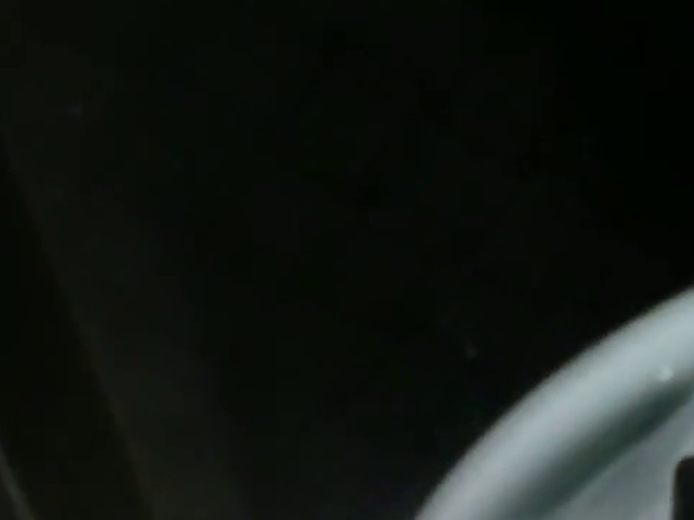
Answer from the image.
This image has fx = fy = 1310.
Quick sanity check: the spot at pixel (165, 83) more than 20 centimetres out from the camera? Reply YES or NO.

NO.

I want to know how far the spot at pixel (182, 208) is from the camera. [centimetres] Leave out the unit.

12.5

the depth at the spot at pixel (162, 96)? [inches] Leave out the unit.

4.7

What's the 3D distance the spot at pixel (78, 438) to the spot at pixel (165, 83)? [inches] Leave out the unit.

1.6

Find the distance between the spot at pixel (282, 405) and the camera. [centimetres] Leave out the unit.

13.7

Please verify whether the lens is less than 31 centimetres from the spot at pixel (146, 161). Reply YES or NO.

YES.

